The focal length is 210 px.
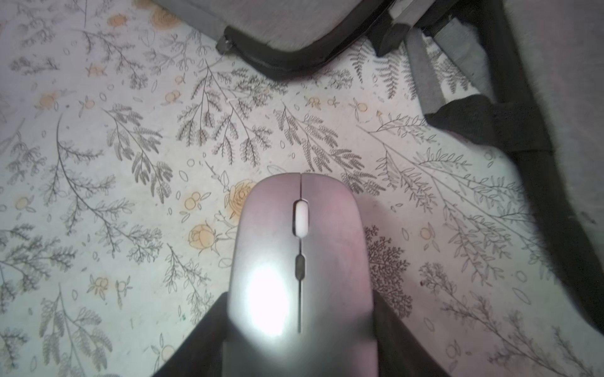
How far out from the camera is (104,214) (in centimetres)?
15.8

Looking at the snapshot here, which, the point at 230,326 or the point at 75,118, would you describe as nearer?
the point at 230,326

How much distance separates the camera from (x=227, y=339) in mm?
73

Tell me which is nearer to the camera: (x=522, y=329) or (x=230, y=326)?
(x=230, y=326)

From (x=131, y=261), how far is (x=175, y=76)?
158 millimetres

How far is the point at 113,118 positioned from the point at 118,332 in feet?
0.528

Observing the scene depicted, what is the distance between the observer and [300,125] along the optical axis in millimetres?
182

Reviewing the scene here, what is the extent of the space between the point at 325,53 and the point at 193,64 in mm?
129

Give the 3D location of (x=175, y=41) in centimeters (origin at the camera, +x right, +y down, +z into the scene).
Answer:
(-12.9, -14.2, 22.0)

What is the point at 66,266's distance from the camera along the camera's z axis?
0.479 feet

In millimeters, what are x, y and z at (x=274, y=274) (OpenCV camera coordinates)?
(-9, 30, 79)

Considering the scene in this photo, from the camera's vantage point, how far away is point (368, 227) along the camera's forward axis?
5.99 inches

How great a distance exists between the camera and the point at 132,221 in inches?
6.14

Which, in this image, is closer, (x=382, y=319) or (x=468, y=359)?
(x=382, y=319)

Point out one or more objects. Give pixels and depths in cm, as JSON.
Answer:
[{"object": "floral mat", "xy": [114, 163], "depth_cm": 17.2}, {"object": "silver mouse", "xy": [300, 235], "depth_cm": 8.6}]

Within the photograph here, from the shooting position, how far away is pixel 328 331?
0.072 m

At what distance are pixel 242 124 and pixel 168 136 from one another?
6.3cm

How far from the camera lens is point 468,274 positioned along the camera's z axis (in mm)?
140
